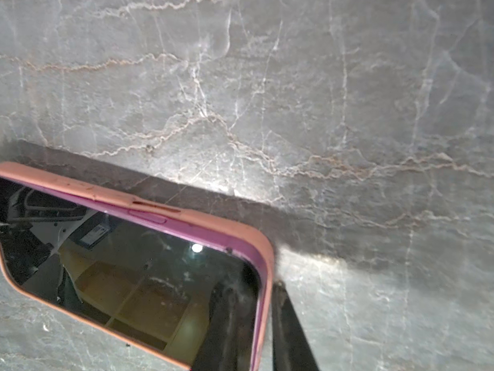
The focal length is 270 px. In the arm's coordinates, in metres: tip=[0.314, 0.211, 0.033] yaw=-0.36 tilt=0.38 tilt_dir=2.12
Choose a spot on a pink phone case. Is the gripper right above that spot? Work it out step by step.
Pink phone case: at (265, 251)
Where the gripper would land: (259, 282)
Error right in the picture: about 0.002 m
Error up in the picture: about 0.009 m
Picture right, in the arm's axes = (cos(yaw), sin(yaw)) = (cos(-0.36), sin(-0.36)) = (0.936, -0.352)
Picture up, in the arm's axes = (-sin(yaw), cos(yaw)) = (0.352, 0.936)
Move = error right * picture right + error up * picture up = 0.002 * (0.936, -0.352) + 0.009 * (0.352, 0.936) = (0.005, 0.008) m
New position = tip + move = (0.314, 0.211) + (0.005, 0.008) = (0.319, 0.219) m
Length of the move = sqrt(0.005^2 + 0.008^2) = 0.009 m
Lined up (within 0.02 m)? 0.009 < 0.02, so yes
